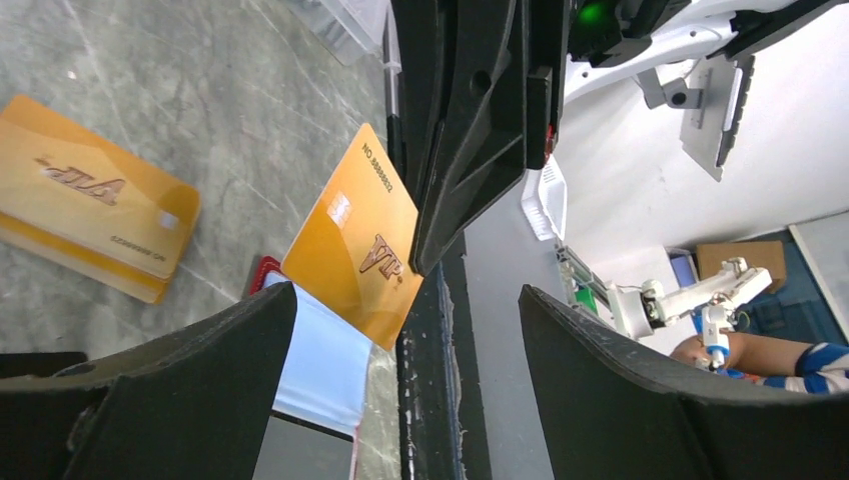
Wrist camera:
Measured against the claw, the orange-gold card at (x=345, y=262) lies left.
